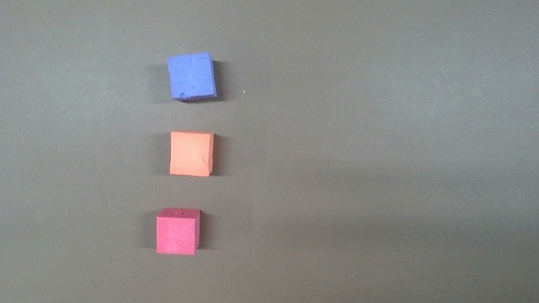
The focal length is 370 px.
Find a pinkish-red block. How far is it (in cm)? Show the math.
Location: (177, 223)
Endpoints: (157, 230), (199, 232)
Apparent span = sqrt((199 - 157)^2 + (232 - 230)^2) = 42 px
Actual span: about 6.5 cm
Distance from the camera = focal length * actual span / apparent span = 370 * 6.5 / 42 = 57.3 cm
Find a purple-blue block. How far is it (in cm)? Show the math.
Location: (192, 70)
Endpoints: (189, 55), (194, 99)
Apparent span = sqrt((194 - 189)^2 + (99 - 55)^2) = 44 px
Actual span: about 6.2 cm
Distance from the camera = focal length * actual span / apparent span = 370 * 6.2 / 44 = 52.1 cm
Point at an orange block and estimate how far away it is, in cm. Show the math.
Location: (192, 158)
Endpoints: (191, 174), (192, 132)
Apparent span = sqrt((192 - 191)^2 + (174 - 132)^2) = 42 px
Actual span: about 6.2 cm
Distance from the camera = focal length * actual span / apparent span = 370 * 6.2 / 42 = 54.6 cm
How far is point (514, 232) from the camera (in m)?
0.619
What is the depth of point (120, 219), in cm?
61.9
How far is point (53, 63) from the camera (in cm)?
57.3
